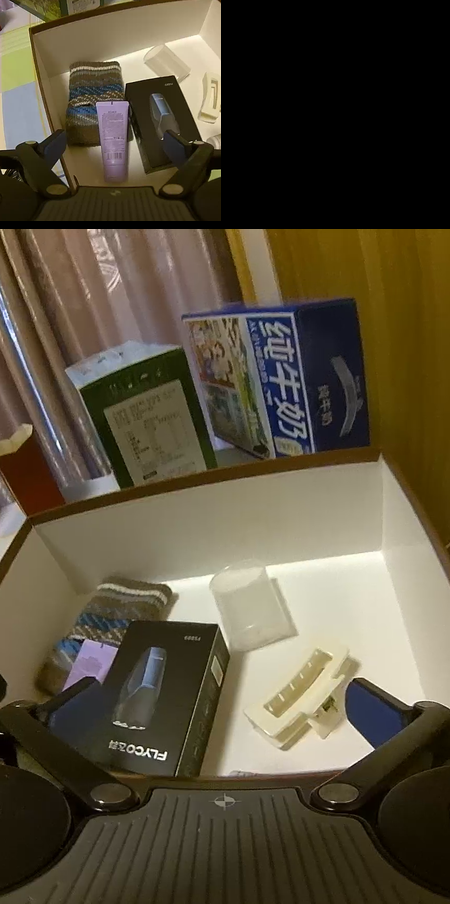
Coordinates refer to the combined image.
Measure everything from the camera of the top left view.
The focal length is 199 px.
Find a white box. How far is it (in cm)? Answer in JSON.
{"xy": [120, 33], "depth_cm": 32.3}
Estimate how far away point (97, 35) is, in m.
0.307
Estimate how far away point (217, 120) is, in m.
0.304
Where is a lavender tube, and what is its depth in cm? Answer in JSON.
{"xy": [115, 142], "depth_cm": 24.9}
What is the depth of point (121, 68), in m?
0.356
